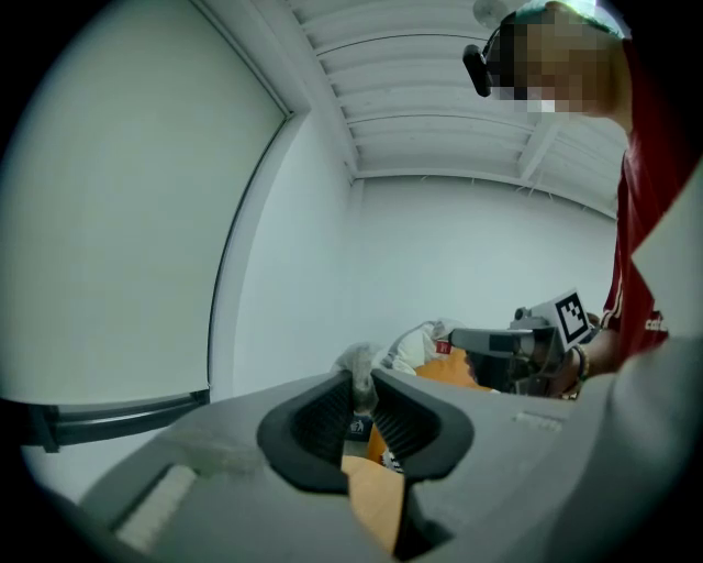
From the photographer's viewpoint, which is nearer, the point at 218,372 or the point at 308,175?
the point at 218,372

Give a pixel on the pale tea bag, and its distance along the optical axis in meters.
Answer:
[357,360], 0.096 meters

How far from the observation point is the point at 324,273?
4.730 ft

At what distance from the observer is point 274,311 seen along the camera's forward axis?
34.94 inches

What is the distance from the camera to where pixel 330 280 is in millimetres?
1551

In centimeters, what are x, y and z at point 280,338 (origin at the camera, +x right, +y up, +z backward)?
(-46.0, -33.4, -94.2)

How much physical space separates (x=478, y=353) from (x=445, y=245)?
1.636 m

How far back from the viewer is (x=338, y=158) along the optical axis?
1.521 m

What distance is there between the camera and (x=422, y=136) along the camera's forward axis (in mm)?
1334

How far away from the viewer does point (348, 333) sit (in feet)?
5.277

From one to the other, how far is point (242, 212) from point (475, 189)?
2288 mm

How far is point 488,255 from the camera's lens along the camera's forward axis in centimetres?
140.2

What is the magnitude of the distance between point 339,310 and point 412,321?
0.722m

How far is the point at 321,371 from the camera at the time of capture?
145.0cm

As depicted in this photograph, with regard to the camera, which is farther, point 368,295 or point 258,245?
point 368,295

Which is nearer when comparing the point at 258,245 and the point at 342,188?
the point at 258,245

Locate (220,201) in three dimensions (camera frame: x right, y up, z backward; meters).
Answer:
(-0.725, 0.441, -0.689)

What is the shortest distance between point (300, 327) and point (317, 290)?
34.6 centimetres
